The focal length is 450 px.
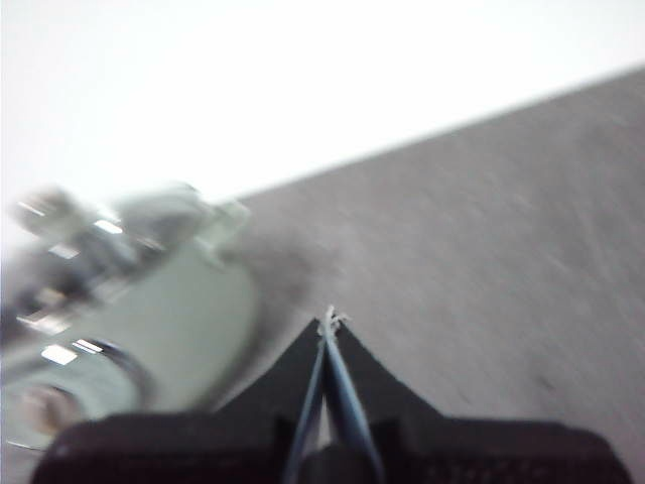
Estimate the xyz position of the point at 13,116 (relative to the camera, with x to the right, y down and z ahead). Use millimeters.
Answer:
(-548, -215, 787)

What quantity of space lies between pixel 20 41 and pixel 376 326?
732 mm

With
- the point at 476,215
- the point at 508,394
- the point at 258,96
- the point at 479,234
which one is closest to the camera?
the point at 508,394

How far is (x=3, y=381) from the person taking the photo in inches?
11.90

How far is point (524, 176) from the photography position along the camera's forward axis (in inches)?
20.44

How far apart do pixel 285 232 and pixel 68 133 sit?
468mm

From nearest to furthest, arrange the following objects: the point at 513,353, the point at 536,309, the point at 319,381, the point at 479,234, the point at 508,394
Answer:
the point at 319,381, the point at 508,394, the point at 513,353, the point at 536,309, the point at 479,234

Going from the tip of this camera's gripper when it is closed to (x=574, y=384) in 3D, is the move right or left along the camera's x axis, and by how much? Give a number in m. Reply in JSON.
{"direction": "right", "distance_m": 0.149}

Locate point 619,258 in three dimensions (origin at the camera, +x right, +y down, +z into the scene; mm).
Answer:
(225, 14, 356)

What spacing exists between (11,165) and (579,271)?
935 millimetres

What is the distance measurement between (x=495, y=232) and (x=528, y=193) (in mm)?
78

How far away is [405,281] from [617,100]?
0.423m

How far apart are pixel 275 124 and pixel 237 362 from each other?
18.07 inches

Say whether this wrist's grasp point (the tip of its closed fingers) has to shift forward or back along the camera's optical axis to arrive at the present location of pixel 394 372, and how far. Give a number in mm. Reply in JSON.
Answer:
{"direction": "forward", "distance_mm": 204}

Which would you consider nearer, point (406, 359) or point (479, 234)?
point (406, 359)

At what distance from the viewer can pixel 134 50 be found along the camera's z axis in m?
0.710

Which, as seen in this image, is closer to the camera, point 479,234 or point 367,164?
point 479,234

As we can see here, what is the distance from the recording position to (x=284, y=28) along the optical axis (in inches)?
26.37

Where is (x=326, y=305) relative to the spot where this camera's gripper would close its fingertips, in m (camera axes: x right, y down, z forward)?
(-0.004, 0.037, 0.310)

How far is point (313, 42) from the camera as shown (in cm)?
67.6

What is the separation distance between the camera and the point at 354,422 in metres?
0.084

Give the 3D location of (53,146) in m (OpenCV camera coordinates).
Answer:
(-0.493, -0.167, 0.814)

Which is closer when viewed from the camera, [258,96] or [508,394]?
[508,394]

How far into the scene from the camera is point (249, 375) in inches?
15.59

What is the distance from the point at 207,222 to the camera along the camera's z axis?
0.396m

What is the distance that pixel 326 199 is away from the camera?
675mm

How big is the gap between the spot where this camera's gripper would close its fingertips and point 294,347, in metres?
0.028
